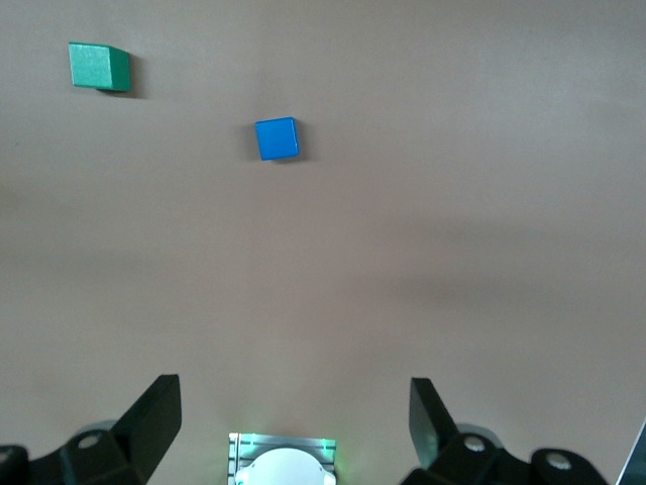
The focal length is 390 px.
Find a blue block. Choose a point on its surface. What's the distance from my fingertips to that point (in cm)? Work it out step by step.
Where the fingertips would meet: pixel (299, 386), depth: about 16.4 cm
Blue block: pixel (277, 135), depth: about 50.7 cm
Ahead = object depth - fingertip depth = 50.7 - 16.4 = 34.3 cm
Right of the fingertips: about -5.2 cm
Down from the fingertips: about -20.0 cm
Straight-line distance = sqrt(ahead^2 + right^2 + down^2) = sqrt(34.3^2 + (-5.2)^2 + (-20.0)^2) = 40.0 cm
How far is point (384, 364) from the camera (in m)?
0.671
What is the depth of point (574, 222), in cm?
60.9
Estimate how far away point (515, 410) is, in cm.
71.4
